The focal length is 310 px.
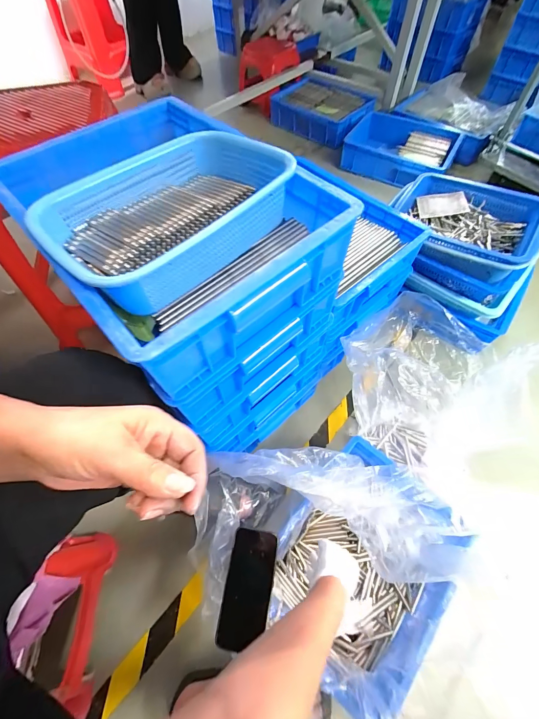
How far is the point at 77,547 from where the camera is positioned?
1.789 feet

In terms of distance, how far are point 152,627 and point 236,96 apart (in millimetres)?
1888

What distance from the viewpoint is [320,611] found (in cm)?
35.2

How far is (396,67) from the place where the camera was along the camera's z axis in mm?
1373

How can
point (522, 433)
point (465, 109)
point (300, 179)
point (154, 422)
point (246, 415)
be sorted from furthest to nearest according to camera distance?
point (465, 109) → point (522, 433) → point (246, 415) → point (300, 179) → point (154, 422)

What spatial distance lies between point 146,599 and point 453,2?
2.654m

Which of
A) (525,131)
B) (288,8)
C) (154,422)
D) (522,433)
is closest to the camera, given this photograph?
(154,422)

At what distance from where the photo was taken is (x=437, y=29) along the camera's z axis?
1.532 meters

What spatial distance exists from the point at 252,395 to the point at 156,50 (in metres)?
2.274

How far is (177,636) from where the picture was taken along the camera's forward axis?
556 millimetres

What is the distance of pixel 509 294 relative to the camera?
702mm

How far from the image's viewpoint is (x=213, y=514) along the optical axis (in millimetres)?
558

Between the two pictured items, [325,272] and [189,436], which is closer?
[189,436]

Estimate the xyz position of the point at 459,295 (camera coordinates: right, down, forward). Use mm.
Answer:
(467, -157, 749)

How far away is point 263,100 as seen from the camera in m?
1.429

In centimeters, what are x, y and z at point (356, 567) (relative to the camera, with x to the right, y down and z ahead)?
(13.6, 32.6, 47.8)

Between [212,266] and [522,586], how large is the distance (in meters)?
0.863

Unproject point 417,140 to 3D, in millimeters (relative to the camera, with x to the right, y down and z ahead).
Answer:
(614, -905, 1261)

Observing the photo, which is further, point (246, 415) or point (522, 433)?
point (522, 433)

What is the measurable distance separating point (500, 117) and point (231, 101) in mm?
1131

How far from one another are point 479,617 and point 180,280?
0.843 meters

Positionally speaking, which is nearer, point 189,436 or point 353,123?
point 189,436

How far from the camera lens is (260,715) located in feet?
0.786
